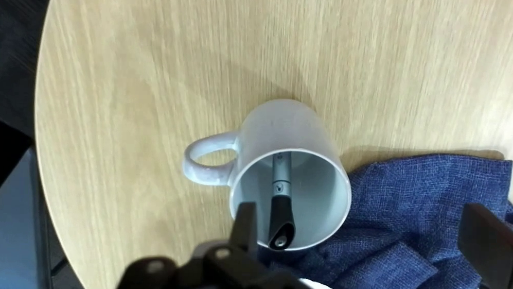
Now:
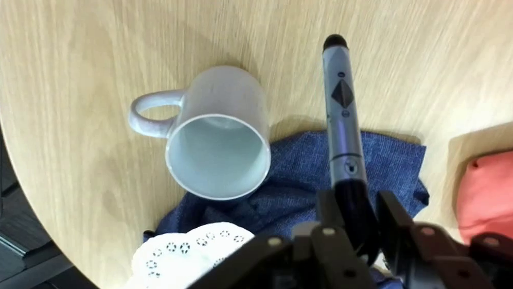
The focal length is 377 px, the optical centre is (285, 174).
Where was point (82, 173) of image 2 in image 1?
[133, 242]
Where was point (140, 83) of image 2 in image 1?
[187, 136]
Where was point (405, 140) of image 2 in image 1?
[486, 156]
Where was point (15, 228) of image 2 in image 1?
out of view
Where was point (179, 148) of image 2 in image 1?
[241, 197]
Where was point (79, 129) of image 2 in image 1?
[126, 194]
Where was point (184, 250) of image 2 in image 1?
out of view
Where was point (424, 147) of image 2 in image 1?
[510, 162]
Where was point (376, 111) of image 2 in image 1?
[448, 128]
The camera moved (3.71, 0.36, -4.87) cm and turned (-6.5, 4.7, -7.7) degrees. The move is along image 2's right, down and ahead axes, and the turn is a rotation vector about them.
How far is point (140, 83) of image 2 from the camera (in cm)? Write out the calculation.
Same point in image 1: (187, 136)
Lens distortion: small
Without the rotation = (187, 136) rotated by (6.5, -4.7, 7.7) degrees = (160, 75)
Shift in x = 160 − 140 = 20 px
Pixels from centre = 160 − 285 = -125 px
Depth = (focal length × move right − pixels from centre × move ahead) / shift = (377 × 3.71 − (-125) × (-4.87)) / 20 = (1398.67 − 608.75) / 20 = 789.92 / 20 = 39.5 cm
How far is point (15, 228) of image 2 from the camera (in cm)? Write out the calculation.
Same point in image 1: out of view, so can't triangulate
Depth ≈ 142.0 cm
